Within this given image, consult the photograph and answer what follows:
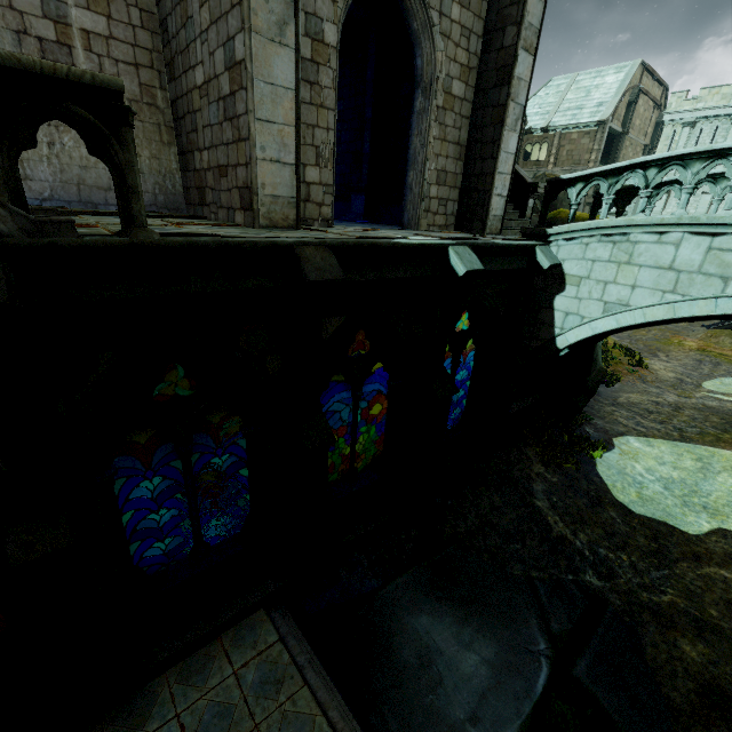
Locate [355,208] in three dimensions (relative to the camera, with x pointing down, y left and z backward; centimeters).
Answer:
(-566, 39, -1318)

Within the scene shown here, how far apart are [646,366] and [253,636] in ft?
67.9

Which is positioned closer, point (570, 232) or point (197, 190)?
point (197, 190)

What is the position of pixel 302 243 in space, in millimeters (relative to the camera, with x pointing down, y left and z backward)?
(-1564, 808, -4656)

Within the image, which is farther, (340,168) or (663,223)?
(340,168)

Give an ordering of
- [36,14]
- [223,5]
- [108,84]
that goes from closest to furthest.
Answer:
1. [108,84]
2. [223,5]
3. [36,14]

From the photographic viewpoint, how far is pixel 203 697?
5320 mm

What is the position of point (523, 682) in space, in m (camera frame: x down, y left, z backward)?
(5.17, -2.57, -5.98)

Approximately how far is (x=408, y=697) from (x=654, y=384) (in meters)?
17.8

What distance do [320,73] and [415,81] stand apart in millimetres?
3108

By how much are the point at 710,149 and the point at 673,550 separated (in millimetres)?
8380

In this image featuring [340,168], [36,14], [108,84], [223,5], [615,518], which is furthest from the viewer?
[340,168]

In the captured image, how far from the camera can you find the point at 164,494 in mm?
17547

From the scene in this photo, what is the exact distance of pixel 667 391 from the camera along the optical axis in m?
16.4

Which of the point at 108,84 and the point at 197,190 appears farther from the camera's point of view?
the point at 197,190

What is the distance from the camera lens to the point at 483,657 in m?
6.30

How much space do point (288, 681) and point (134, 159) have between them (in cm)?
712

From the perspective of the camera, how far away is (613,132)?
37.8m

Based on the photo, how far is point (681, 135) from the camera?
3412 cm

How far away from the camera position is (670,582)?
7699 millimetres

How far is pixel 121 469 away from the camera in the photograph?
1559 cm

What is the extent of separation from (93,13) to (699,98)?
154 feet

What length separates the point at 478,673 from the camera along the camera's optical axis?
19.9 ft
